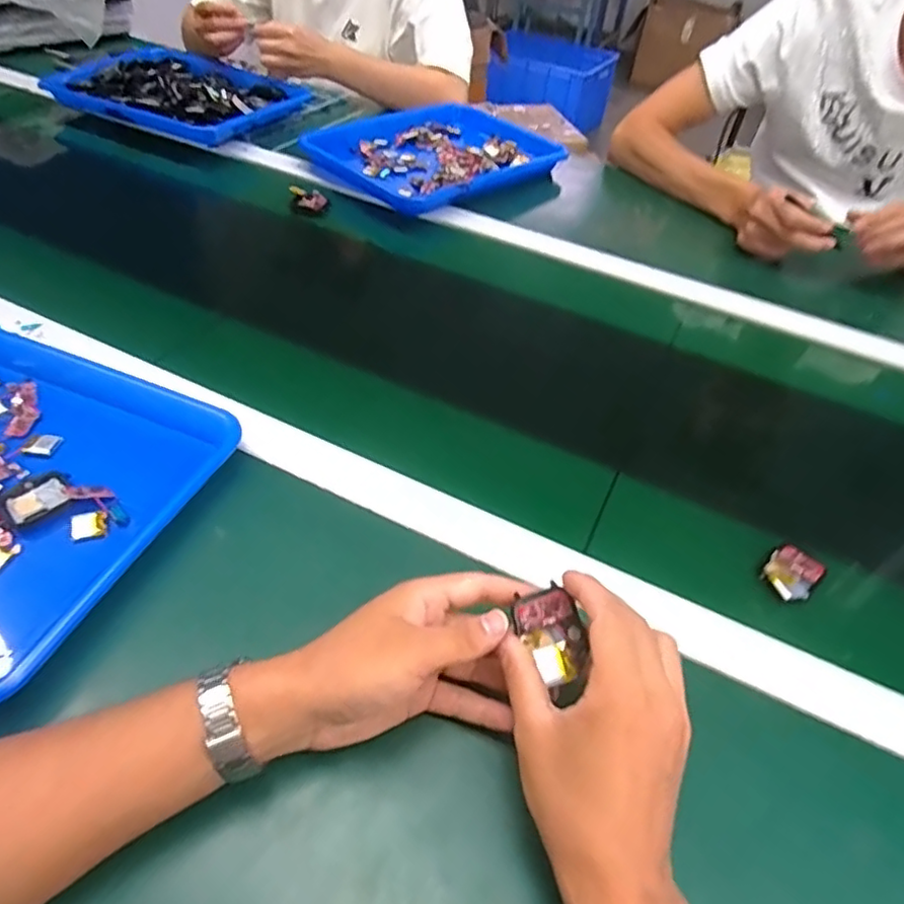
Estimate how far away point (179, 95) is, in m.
0.895
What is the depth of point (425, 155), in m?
0.850
